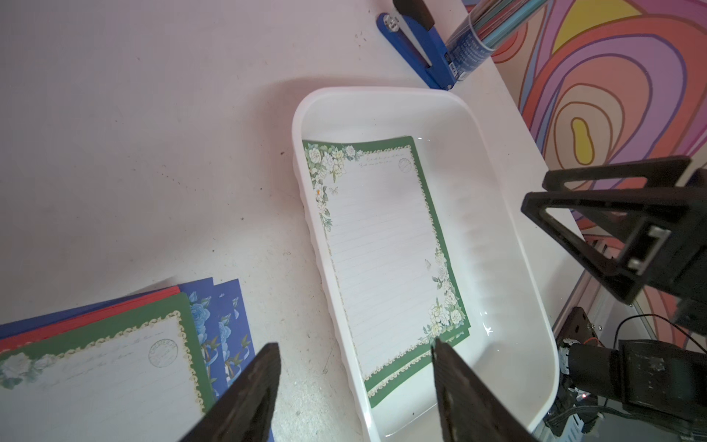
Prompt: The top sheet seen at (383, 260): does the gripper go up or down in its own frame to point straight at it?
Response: Down.

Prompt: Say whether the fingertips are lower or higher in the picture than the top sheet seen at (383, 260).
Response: Lower.

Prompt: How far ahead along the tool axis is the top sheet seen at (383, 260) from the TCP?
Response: 6.9 in.

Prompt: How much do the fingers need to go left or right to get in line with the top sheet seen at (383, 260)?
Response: Right 1.3 in.

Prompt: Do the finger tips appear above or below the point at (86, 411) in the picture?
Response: Above.

